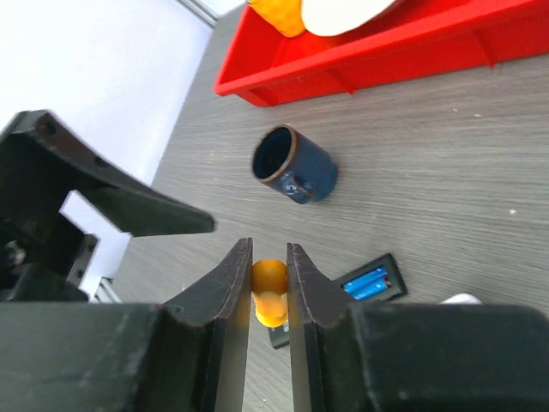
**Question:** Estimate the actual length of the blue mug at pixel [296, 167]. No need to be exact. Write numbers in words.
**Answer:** nine centimetres

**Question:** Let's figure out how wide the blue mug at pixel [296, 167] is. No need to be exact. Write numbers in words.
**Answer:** six centimetres

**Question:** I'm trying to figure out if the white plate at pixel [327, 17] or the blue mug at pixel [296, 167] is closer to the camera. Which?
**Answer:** the blue mug

